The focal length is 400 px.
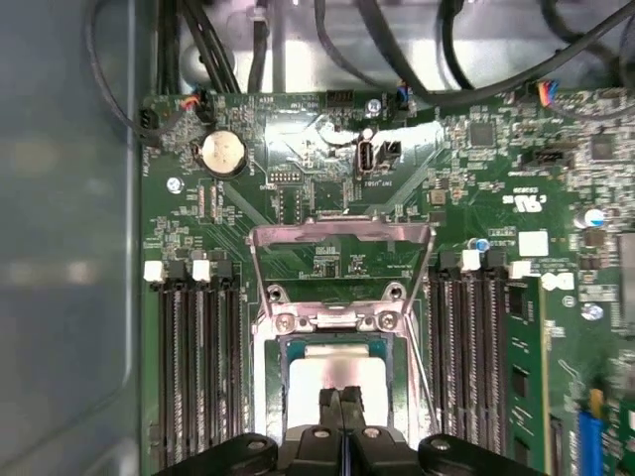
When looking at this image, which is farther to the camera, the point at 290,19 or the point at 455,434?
the point at 290,19

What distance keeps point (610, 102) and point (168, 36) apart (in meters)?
0.224

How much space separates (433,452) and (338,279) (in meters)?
0.094

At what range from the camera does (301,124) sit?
0.615 ft

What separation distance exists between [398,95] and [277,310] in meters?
0.110

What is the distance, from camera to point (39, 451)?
0.118 m

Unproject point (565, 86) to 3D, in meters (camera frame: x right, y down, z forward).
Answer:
(0.128, -0.080, 0.200)

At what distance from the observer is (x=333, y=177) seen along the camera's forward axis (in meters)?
0.186

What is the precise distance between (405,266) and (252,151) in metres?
0.090

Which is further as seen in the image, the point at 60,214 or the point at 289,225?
the point at 289,225

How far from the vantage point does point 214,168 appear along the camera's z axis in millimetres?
180

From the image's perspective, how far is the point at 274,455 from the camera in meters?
0.100

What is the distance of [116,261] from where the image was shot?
0.548 ft

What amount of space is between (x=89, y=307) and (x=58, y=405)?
0.113 feet

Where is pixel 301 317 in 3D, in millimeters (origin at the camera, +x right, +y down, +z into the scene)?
(-6, 34, 179)

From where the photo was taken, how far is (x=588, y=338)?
18.3 cm

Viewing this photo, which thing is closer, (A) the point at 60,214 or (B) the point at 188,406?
(A) the point at 60,214

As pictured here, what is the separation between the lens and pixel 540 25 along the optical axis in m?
0.204

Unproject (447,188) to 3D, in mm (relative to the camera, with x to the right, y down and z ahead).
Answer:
(62, -25, 185)

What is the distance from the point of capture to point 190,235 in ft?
0.605

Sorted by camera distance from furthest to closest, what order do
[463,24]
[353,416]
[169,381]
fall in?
[463,24], [169,381], [353,416]

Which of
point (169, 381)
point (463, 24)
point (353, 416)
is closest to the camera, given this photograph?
point (353, 416)

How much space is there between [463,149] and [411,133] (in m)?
0.026
